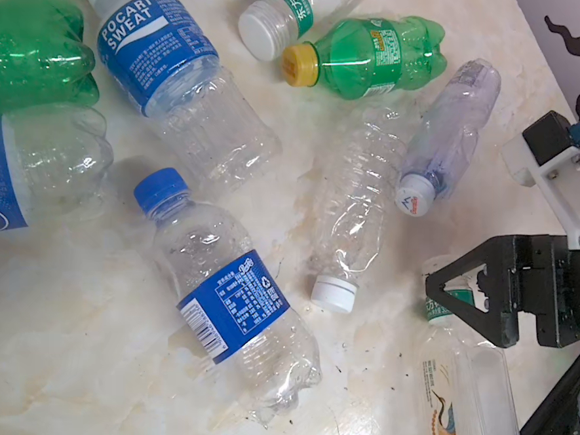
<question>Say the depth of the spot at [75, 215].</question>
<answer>The depth is 29.1 cm.</answer>
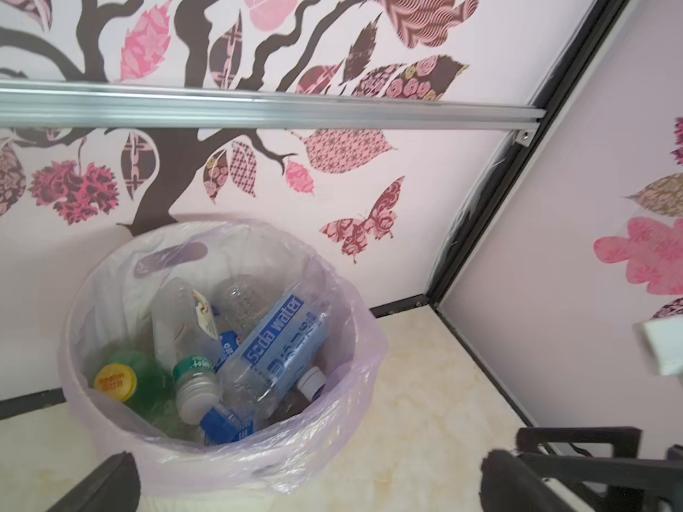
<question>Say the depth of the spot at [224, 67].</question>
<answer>The depth is 38.9 cm.</answer>
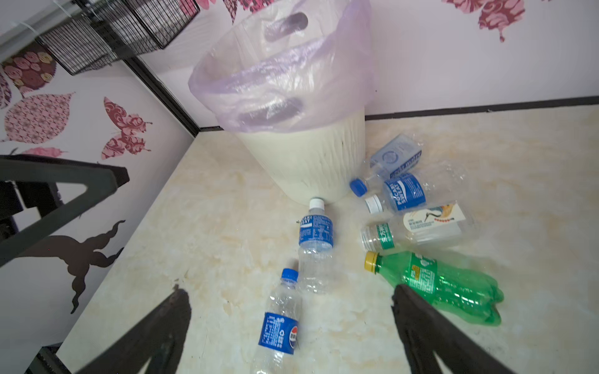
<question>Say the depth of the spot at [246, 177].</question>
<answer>The depth is 60.5 cm.</answer>
